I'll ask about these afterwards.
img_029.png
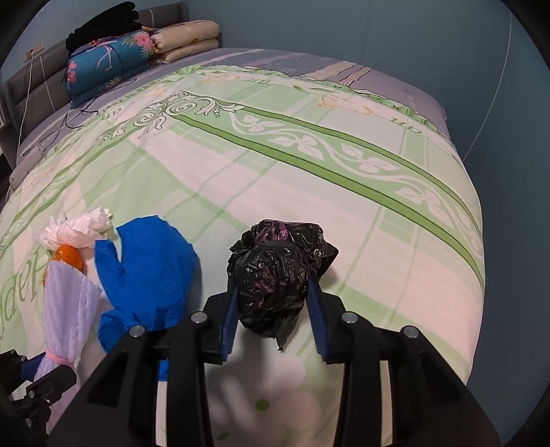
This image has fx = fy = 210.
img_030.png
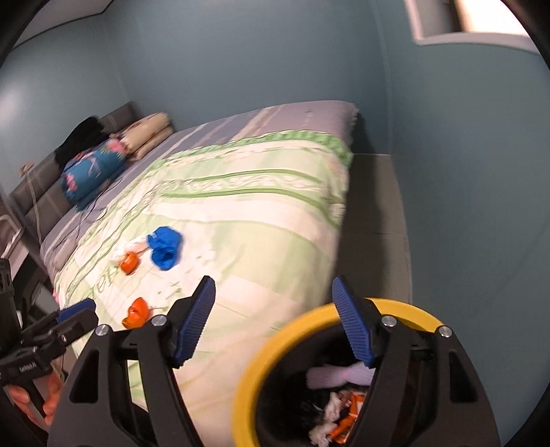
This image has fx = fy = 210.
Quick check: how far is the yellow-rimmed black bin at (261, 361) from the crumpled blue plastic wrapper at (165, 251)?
~0.316 m

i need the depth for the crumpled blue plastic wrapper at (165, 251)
The crumpled blue plastic wrapper at (165, 251) sits about 0.408 m away.

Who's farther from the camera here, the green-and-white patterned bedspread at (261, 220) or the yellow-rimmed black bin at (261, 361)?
The green-and-white patterned bedspread sits farther back.

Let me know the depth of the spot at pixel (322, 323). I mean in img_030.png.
0.225 m, roughly.

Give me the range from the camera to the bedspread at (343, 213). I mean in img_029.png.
0.184 m from the camera.

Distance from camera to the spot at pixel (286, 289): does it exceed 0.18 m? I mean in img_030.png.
yes

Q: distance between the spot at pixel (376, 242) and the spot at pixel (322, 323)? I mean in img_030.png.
Estimated: 0.817 m.

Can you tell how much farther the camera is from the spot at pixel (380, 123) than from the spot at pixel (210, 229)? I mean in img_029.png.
0.108 m.

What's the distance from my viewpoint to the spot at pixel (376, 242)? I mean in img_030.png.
The depth is 0.923 m.

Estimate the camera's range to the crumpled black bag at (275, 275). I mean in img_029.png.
0.108 m from the camera.

